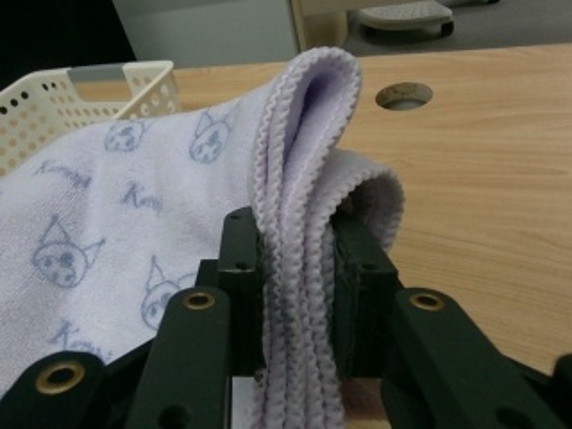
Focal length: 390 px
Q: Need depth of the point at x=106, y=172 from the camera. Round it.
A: Depth: 16 cm.
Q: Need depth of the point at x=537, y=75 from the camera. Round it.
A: Depth: 34 cm.
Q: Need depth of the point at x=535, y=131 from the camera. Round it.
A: Depth: 29 cm.
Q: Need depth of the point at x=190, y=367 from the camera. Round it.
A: Depth: 5 cm.
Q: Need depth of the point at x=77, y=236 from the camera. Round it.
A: Depth: 13 cm.
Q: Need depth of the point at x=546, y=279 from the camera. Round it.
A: Depth: 21 cm.
